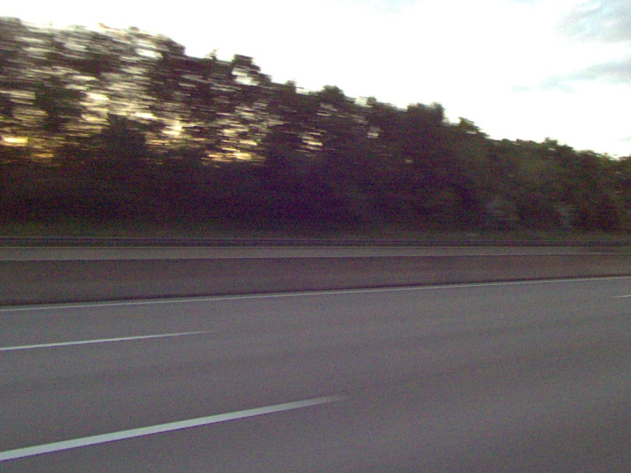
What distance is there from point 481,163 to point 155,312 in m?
51.1

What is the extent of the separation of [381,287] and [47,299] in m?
8.30

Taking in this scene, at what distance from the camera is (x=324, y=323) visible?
8815 mm

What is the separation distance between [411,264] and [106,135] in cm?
2728

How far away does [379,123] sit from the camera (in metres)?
56.8

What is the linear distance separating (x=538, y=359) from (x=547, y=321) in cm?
310

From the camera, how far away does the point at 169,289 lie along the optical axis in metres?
11.8

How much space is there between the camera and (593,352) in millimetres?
7063

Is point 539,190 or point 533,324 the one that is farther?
point 539,190

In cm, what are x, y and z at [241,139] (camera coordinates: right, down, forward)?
(-714, -899, 5159)

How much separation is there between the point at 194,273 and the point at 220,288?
694 millimetres

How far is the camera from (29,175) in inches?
1270

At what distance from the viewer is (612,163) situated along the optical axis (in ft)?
262

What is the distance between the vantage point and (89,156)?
34.8 meters

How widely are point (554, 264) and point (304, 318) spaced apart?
1333 centimetres

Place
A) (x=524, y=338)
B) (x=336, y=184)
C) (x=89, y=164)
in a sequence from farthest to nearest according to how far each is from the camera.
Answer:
(x=336, y=184), (x=89, y=164), (x=524, y=338)

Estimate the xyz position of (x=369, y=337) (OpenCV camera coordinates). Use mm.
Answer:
(773, 1390, 7677)

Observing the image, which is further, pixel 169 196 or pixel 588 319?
pixel 169 196

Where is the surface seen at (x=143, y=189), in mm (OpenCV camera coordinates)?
(-11704, -3060, 36533)

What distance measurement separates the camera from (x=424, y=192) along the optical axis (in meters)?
50.1

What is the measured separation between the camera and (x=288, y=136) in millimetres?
49539

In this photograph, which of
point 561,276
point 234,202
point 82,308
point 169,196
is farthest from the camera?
point 234,202

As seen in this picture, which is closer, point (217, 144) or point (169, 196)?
point (169, 196)
